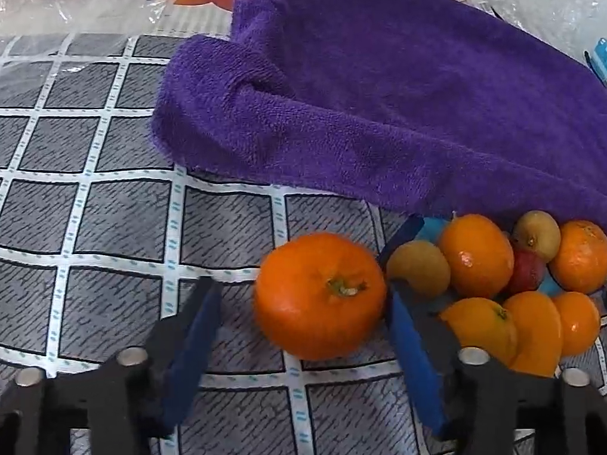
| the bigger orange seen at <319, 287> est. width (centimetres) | 3.8 |
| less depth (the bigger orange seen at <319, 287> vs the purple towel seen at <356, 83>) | bigger orange |
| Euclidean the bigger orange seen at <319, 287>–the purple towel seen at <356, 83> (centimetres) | 14.2 |
